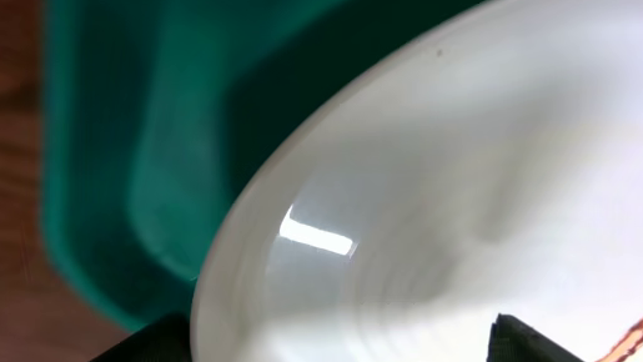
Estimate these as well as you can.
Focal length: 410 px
In camera coordinates, pixel <235, 166> has a depth of 4 inches.
Pixel <587, 68> is at a depth of 3 inches.
The distance from the camera to pixel <572, 88> is 3 inches.
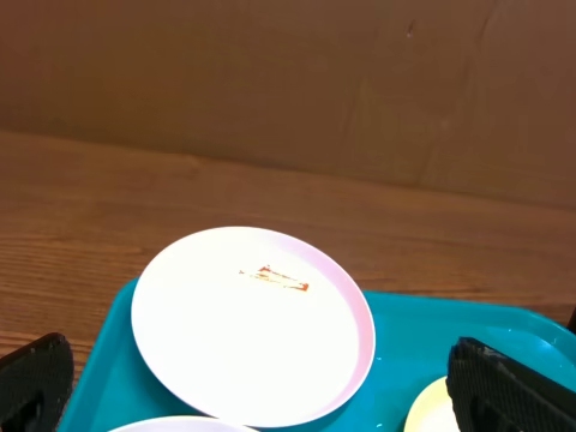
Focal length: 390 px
In camera coordinates, pixel <549, 202> has a depth of 27 inches.
Pixel <502, 31> is at a depth of 21 inches.
The distance from the camera to pixel <142, 205> is 18 inches.
